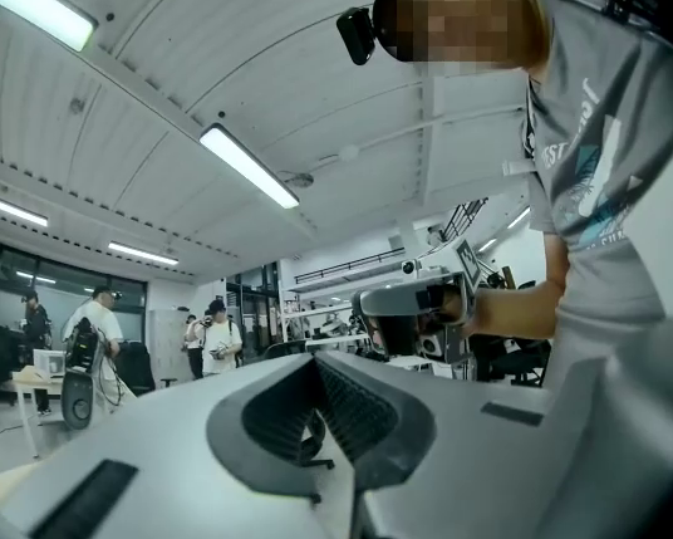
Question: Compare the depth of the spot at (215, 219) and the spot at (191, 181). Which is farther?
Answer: That's the spot at (215, 219).

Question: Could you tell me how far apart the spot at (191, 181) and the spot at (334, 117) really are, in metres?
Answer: ~1.81 metres

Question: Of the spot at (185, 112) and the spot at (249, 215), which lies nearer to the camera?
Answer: Looks like the spot at (185, 112).

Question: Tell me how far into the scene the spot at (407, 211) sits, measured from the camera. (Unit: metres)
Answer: 3.31 metres or so.

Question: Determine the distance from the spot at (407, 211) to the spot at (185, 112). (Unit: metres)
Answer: Straight line: 3.46 metres.

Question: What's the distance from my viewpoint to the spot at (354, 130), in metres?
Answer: About 1.71 metres from the camera.

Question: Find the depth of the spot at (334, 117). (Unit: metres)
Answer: 1.52 metres, roughly.

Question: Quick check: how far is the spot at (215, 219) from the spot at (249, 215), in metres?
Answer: That's roughly 0.56 metres.

